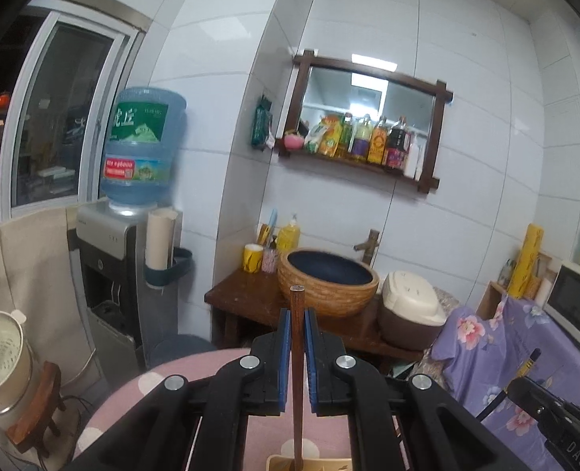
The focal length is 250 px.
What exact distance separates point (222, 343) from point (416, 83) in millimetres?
1471

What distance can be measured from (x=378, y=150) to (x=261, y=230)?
2.104ft

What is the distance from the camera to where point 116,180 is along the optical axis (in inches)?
23.50

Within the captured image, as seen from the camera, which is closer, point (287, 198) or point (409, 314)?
point (409, 314)

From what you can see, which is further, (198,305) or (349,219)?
(349,219)

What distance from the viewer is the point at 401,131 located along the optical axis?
0.878 meters

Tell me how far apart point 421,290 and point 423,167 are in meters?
0.568

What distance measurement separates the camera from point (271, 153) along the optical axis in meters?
1.126

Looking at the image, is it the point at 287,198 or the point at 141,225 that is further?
the point at 287,198

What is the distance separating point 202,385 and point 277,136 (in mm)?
1162

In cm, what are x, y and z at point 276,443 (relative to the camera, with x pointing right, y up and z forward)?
(-2.9, -37.5, 32.3)

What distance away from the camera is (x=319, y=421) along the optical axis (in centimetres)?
38.7

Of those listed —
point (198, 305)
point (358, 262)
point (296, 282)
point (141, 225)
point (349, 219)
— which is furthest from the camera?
point (349, 219)

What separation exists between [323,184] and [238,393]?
109.3cm

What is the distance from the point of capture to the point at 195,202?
32.33 inches

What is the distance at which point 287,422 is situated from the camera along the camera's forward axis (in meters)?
0.376

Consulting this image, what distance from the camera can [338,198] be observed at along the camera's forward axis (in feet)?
3.602

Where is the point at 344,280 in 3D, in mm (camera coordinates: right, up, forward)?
(230, -186, 995)

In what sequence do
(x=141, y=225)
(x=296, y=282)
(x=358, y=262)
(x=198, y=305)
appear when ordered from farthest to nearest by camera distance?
(x=358, y=262), (x=198, y=305), (x=296, y=282), (x=141, y=225)

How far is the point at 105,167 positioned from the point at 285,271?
711 mm

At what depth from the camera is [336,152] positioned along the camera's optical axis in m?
0.988

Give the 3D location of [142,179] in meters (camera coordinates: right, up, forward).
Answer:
(-0.452, 0.177, 0.635)

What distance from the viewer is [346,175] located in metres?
1.070
